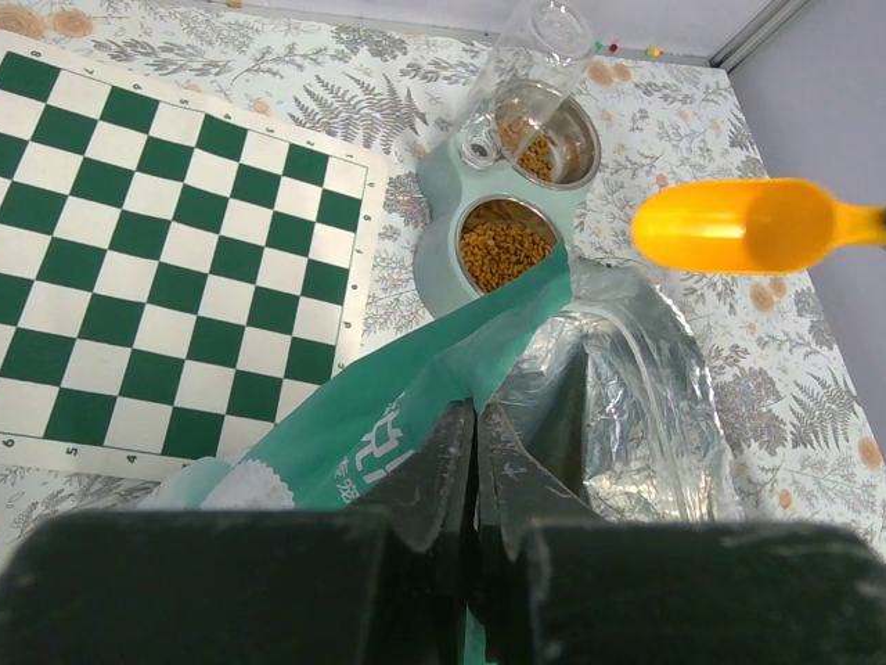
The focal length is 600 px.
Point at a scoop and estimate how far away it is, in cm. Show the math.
Location: (759, 227)
Edges: (770, 179), (770, 273)
Size in pixels = 273 - 179 = 94 px
Actual size ≈ 5.9 cm
Depth = focal length × actual size / size in pixels = 600 × 5.9 / 94 = 37.7 cm
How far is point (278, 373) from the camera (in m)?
0.480
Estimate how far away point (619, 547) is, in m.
0.033
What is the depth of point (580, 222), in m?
0.670
